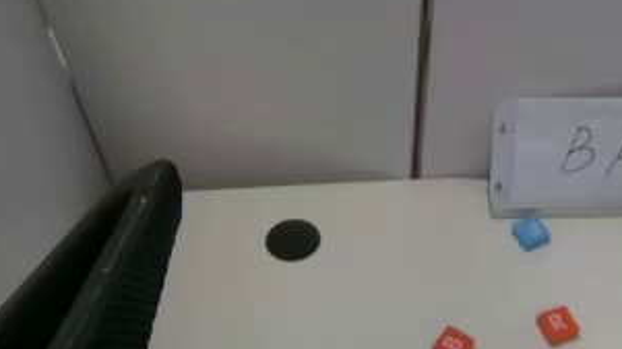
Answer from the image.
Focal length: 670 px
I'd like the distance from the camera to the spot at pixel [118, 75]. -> 687 mm, roughly.
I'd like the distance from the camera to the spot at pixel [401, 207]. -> 747 mm, roughly.
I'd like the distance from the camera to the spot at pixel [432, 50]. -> 655 mm, roughly.
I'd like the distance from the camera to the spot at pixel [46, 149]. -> 637 mm, roughly.
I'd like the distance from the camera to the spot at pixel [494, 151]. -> 711 mm, roughly.
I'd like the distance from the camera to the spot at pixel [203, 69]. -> 678 mm, roughly.
